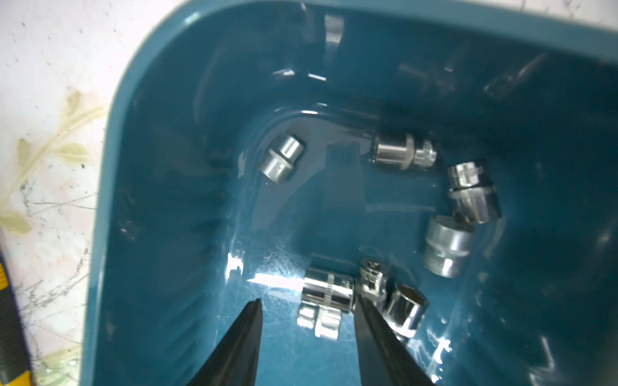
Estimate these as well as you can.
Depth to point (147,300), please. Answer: approximately 3.5 inches
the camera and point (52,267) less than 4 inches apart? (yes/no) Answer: no
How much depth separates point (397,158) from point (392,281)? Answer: approximately 0.8 inches
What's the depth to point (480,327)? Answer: approximately 4.2 inches
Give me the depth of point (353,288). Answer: approximately 4.7 inches
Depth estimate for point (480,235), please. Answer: approximately 4.2 inches
